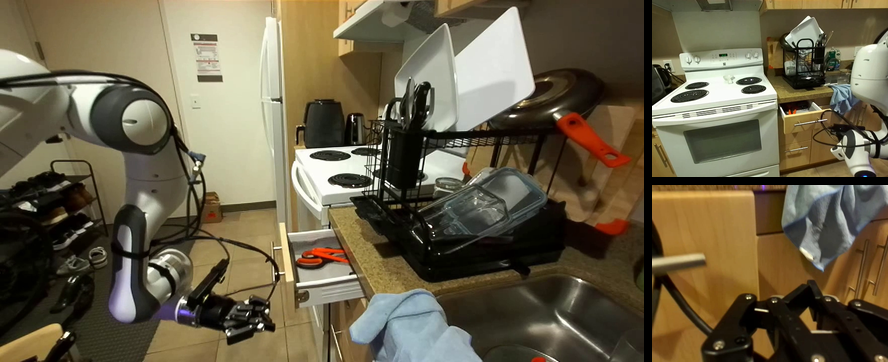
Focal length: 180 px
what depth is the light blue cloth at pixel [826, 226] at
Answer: 401 mm
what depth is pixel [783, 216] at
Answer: 344 mm
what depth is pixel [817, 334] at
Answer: 89 mm
